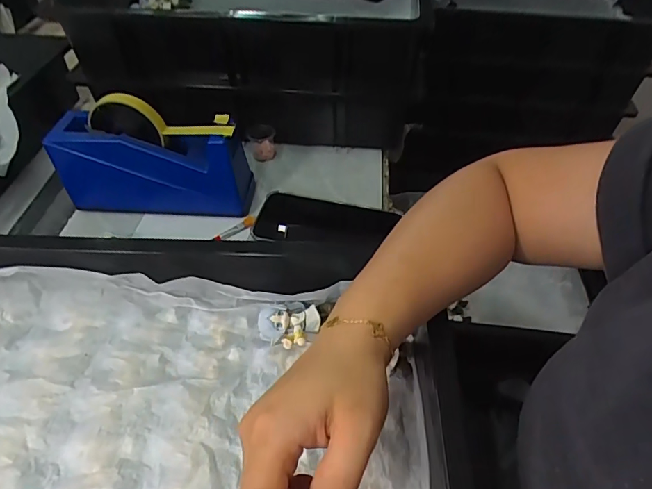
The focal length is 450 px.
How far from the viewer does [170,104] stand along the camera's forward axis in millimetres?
587

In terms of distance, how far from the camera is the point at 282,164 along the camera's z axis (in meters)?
0.59

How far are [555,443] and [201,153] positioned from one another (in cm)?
39.5

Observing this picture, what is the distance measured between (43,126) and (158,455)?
483mm

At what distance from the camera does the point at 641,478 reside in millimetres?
186

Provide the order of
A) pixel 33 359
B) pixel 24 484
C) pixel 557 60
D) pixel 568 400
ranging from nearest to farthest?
1. pixel 568 400
2. pixel 24 484
3. pixel 33 359
4. pixel 557 60

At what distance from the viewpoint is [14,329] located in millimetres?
393

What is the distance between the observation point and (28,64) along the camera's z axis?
628 mm

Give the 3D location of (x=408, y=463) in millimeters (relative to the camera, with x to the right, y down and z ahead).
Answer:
(58, 155, 320)

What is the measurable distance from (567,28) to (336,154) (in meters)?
0.61

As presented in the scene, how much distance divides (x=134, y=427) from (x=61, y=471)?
0.05 metres

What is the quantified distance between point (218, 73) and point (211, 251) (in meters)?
0.26

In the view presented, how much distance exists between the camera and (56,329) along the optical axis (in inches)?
15.52

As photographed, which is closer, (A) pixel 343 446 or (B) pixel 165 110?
(A) pixel 343 446

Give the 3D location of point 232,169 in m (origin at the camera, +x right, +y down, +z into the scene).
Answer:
(-0.099, -0.080, 0.480)

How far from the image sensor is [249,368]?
0.37 meters

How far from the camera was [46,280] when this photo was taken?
0.40m

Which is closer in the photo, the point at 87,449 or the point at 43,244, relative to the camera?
the point at 87,449

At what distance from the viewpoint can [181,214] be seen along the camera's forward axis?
0.52m

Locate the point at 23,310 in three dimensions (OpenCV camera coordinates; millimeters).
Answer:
(-267, 58, 400)

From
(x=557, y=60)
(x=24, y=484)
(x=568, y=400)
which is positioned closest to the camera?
(x=568, y=400)

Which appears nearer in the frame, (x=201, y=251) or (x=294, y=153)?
(x=201, y=251)

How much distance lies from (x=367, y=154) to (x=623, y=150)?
1.206ft
